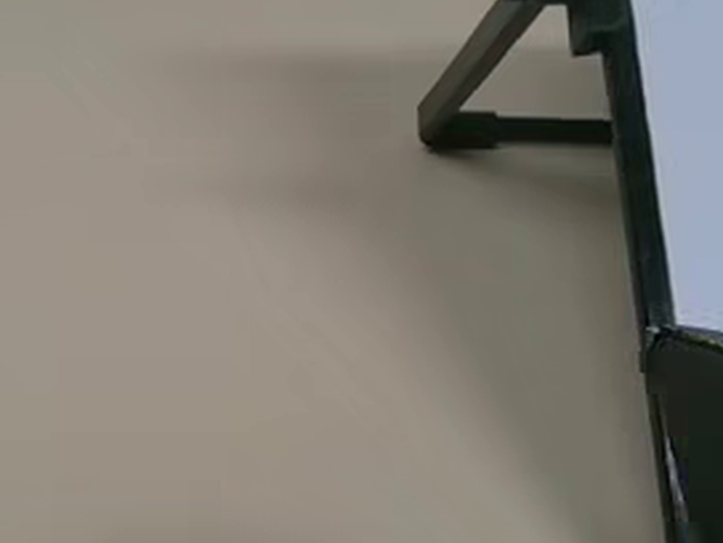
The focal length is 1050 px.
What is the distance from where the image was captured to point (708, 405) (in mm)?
98

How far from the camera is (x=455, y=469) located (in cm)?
19.7

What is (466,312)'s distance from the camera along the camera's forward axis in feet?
0.768

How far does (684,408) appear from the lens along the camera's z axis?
10.2 centimetres

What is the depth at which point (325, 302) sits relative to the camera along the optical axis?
0.233 metres

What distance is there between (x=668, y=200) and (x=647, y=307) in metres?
0.019

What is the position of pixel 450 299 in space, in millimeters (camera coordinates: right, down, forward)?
(19, 6, 238)

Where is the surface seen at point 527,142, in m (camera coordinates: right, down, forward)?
(0.044, -0.035, 0.290)

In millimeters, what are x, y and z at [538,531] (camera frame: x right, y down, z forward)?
(30, 45, 188)

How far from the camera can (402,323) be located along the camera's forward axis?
229mm

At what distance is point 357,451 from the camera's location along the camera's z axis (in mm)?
198

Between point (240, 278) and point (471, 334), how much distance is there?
5.2 centimetres

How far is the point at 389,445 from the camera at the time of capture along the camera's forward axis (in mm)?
200

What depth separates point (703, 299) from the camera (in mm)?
176

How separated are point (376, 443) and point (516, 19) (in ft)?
0.314
